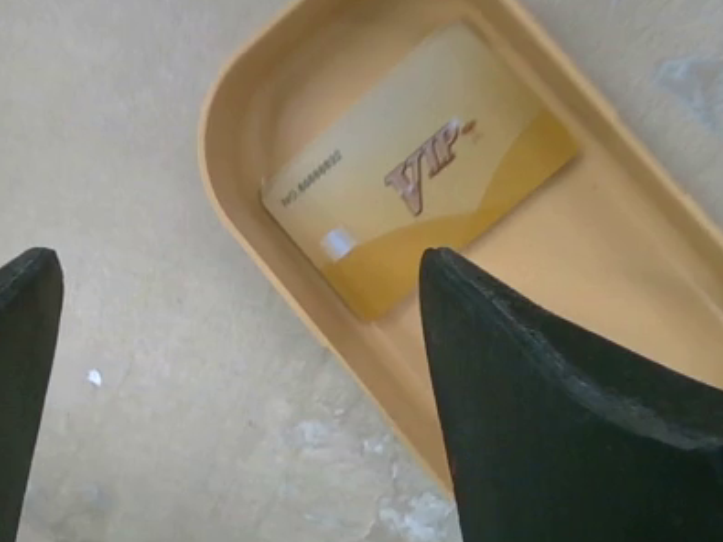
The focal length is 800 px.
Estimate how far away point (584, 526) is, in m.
0.079
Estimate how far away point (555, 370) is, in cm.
8.9
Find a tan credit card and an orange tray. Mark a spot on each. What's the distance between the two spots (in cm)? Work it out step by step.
Tan credit card: pixel (451, 141), depth: about 24.7 cm
Orange tray: pixel (606, 248), depth: about 24.3 cm
Gap across the image: about 5.7 cm
Depth gap = 24.7 - 24.3 = 0.4 cm
Distance = sqrt(gap across the image^2 + depth gap^2) = sqrt(5.7^2 + 0.4^2) = 5.7 cm
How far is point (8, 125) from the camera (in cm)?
29.8
